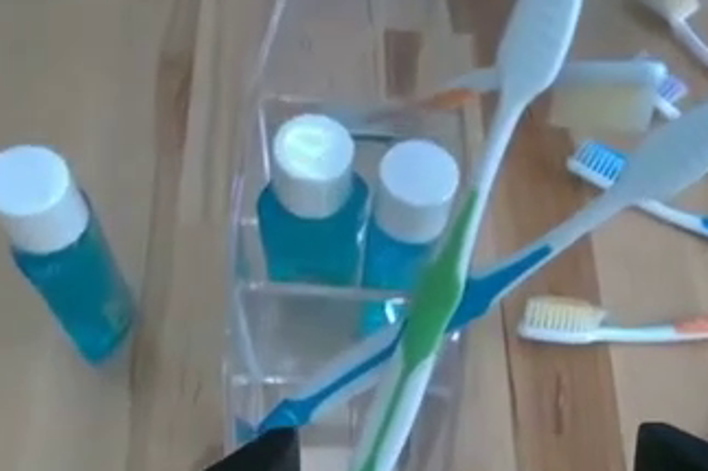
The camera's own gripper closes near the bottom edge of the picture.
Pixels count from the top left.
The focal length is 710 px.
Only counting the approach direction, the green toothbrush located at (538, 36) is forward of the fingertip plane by 6.6 centimeters.
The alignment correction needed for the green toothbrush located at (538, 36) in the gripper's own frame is 1.6 centimeters to the right and 6.1 centimeters up.
